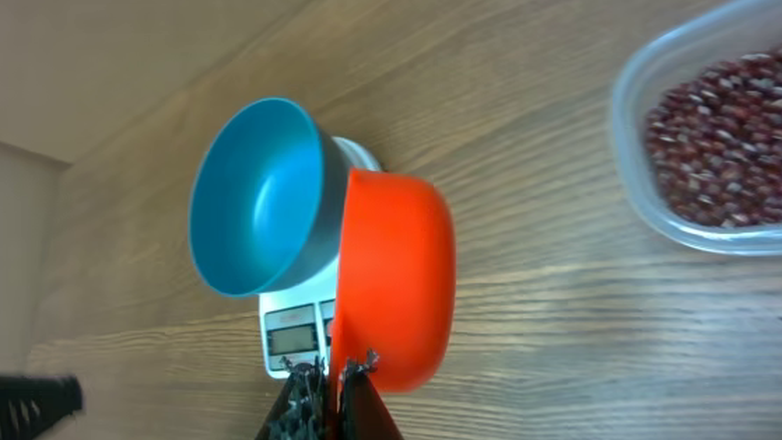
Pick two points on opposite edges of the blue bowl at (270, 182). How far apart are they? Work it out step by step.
True size ≈ 16.5 cm
Edges: (256, 293), (280, 99)
Size in the image = √((280 − 256)² + (293 − 99)²) = 195 px
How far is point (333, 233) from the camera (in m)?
0.348
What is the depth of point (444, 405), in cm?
33.4
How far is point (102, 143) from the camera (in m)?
0.861
